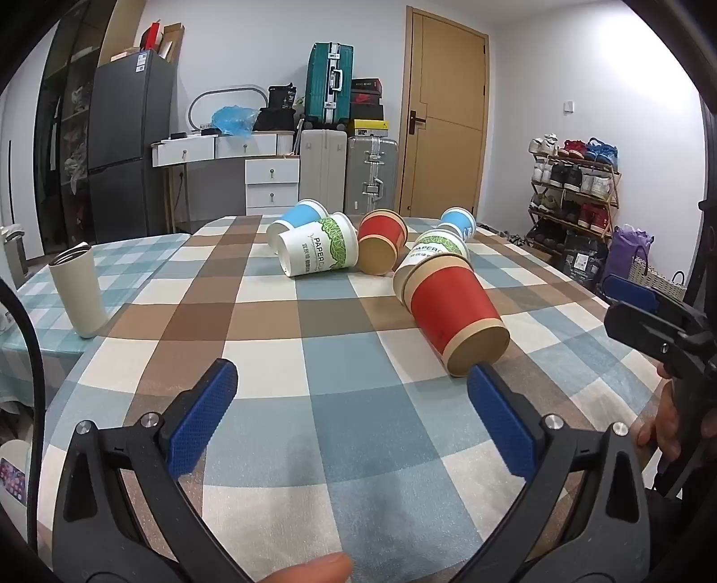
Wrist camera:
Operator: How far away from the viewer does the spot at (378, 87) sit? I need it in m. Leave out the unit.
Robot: 1.76
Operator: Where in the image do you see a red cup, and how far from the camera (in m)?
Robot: (457, 314), 0.21 m
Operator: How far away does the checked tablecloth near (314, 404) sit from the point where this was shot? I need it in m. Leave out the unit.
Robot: 0.18
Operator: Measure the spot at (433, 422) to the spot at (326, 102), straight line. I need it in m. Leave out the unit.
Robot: 1.98
